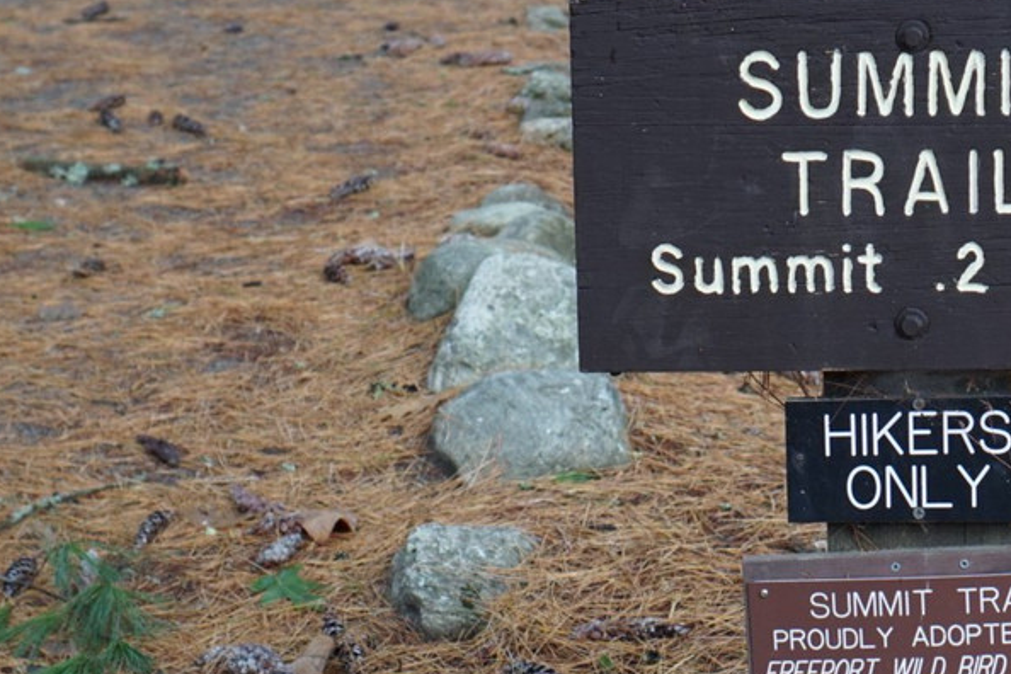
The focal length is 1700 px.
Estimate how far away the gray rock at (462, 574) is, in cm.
317.6
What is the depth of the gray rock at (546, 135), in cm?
574.2
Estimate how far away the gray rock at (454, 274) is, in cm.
438.3
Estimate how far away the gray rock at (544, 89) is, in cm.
605.5
